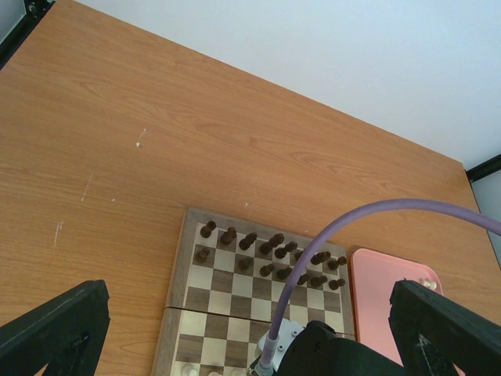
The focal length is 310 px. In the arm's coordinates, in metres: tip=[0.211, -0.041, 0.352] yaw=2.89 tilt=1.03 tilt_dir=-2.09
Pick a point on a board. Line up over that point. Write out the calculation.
Board: pixel (220, 305)
Going straight down, the gripper lands at: (137, 352)
Offset right in the picture ~ 0.094 m
Offset up in the picture ~ 0.058 m
Picture right, in the arm's axes = (cos(yaw), sin(yaw)) = (cos(2.89), sin(2.89)) = (-0.969, 0.249)
Picture up, in the arm's axes = (-sin(yaw), cos(yaw)) = (-0.249, -0.969)
Move = offset right * picture right + offset up * picture up = 0.094 * (-0.969, 0.249) + 0.058 * (-0.249, -0.969) = (-0.106, -0.033) m
Goal = tip + move = (0.211, -0.041) + (-0.106, -0.033) = (0.105, -0.074) m
Length of the move = sqrt((-0.106)**2 + (-0.033)**2) = 0.111 m
Lined up before the move (within 0.02 m)? 0.111 >= 0.02, so no
